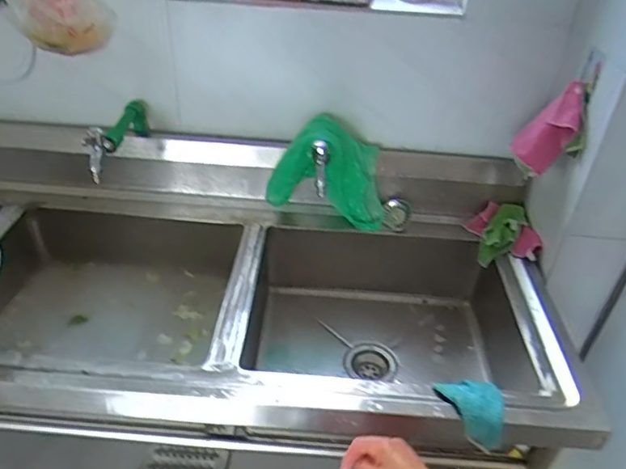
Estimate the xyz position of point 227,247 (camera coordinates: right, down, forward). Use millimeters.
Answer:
(-190, 28, 1140)

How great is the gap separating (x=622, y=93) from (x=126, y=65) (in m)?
0.88

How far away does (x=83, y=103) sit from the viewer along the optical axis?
1079mm

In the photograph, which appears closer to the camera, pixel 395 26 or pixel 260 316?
pixel 395 26

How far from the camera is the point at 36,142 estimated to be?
113.4cm

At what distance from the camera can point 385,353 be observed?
1115mm

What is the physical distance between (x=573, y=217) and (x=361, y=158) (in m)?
0.42

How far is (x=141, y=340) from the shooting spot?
102.7 cm

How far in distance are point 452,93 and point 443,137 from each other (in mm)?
147

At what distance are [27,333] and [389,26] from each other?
3.020 ft

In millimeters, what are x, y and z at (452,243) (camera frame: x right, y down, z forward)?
(302, 20, 1109)

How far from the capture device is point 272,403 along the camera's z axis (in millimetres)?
755

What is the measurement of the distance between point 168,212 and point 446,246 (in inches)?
24.16

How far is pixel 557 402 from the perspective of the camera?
79.2cm

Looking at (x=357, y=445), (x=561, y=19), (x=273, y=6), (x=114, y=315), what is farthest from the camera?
(x=114, y=315)

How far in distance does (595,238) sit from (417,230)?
34.3 centimetres

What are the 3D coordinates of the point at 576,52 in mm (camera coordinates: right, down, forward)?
(429, -296, 834)

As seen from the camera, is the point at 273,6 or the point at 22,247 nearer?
the point at 273,6

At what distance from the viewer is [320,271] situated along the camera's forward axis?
3.898ft

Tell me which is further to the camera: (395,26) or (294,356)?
(294,356)

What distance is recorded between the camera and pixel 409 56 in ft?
3.30

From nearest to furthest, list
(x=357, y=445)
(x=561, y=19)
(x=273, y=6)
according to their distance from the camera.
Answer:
1. (x=357, y=445)
2. (x=561, y=19)
3. (x=273, y=6)

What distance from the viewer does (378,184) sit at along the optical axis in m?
1.11
